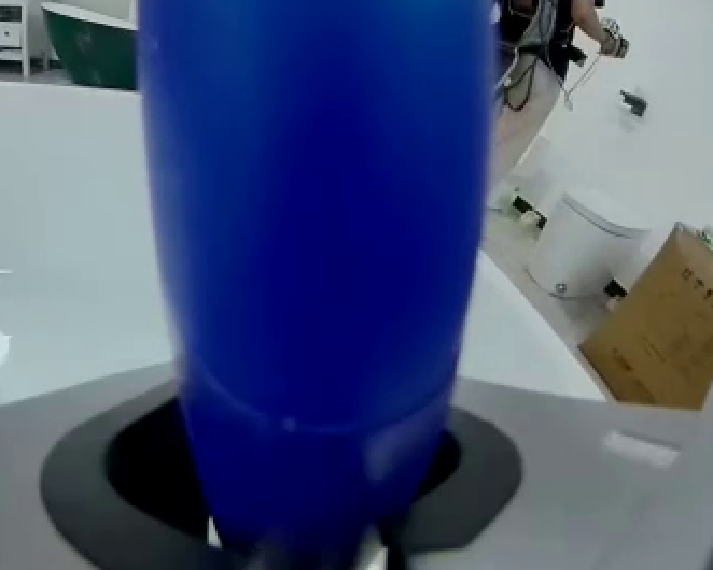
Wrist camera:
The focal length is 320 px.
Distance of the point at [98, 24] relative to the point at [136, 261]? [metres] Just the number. 2.431
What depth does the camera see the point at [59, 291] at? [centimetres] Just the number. 56.0
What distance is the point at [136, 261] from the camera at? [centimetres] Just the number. 63.8
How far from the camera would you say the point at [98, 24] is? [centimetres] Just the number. 138.5
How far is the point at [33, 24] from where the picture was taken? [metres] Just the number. 1.279
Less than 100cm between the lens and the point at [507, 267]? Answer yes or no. no
